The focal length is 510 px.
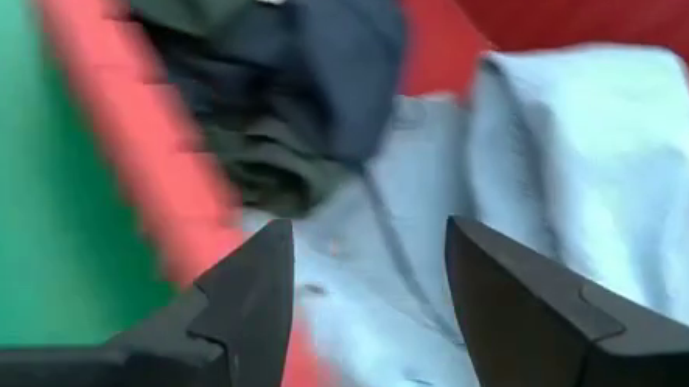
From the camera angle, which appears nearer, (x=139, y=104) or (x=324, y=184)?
(x=139, y=104)

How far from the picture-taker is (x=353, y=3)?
331 millimetres

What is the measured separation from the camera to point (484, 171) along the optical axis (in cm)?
38.1

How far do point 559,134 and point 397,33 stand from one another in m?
0.13

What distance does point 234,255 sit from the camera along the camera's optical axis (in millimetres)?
85

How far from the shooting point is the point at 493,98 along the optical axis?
1.303ft

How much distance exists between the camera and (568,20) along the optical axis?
45.5 cm

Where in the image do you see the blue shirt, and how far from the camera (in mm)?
[598, 149], 332 mm

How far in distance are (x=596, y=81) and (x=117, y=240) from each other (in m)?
0.35

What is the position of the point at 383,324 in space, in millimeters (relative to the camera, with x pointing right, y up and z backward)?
(24, -83, -329)

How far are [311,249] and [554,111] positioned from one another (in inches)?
7.43

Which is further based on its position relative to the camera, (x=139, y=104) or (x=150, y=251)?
(x=150, y=251)

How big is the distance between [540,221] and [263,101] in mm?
205

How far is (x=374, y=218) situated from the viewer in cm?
36.9

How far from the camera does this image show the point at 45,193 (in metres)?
0.34

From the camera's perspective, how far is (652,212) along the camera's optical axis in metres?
0.33

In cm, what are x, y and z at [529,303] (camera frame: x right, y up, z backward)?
(2.6, -1.5, -7.2)
